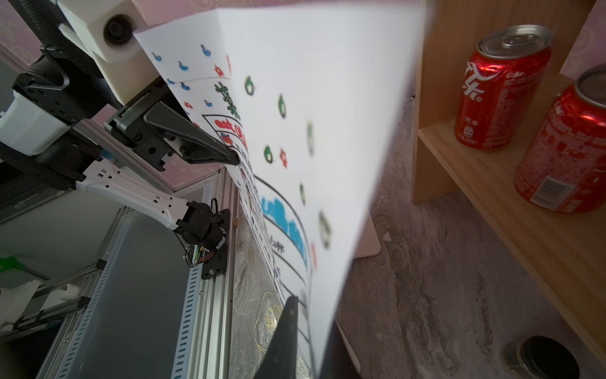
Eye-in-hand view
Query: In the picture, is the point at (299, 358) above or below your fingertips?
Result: below
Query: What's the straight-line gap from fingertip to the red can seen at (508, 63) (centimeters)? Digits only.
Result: 26.9
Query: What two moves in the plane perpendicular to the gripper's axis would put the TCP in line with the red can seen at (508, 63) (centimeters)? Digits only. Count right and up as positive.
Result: [19.0, 9.4]
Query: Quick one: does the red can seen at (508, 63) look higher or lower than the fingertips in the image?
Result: higher
